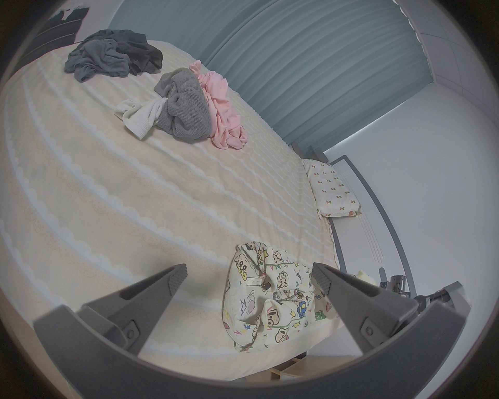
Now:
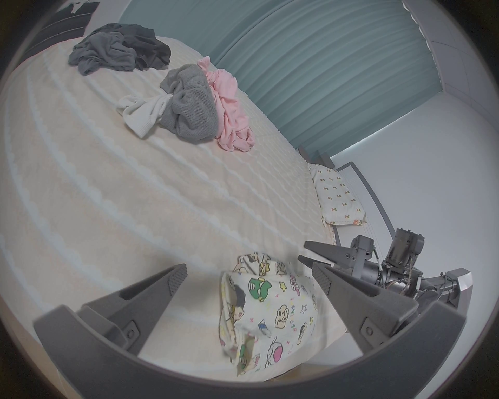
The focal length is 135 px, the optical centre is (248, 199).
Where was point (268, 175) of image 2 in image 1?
[261, 171]
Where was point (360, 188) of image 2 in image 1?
[354, 180]
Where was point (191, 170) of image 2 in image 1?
[188, 167]
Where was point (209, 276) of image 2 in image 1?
[210, 264]
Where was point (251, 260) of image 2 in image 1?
[249, 248]
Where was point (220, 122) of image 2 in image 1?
[213, 122]
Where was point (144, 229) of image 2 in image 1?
[148, 221]
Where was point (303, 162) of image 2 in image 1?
[297, 157]
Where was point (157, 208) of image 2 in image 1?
[159, 202]
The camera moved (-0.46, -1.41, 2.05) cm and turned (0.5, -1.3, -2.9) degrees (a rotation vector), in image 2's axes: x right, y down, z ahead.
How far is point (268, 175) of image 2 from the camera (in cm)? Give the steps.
Same point in image 1: (261, 171)
Lens distortion: small
Corrected for the turn = (261, 171) rotated by (-0.5, 1.3, 2.9) degrees = (265, 173)
Parallax in x = 265 - 268 = -3 px, too small to triangulate
Depth ~ 49.4 cm
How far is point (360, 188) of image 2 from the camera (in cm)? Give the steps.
Same point in image 1: (354, 180)
Lens distortion: too large to triangulate
Depth ~ 102.3 cm
